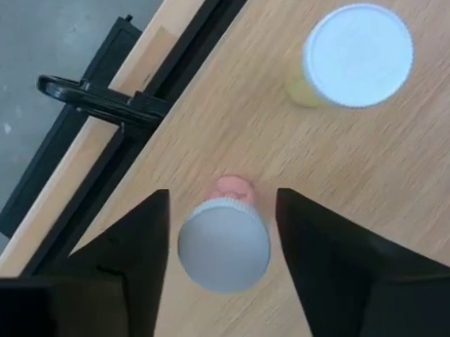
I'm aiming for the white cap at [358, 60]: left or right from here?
right
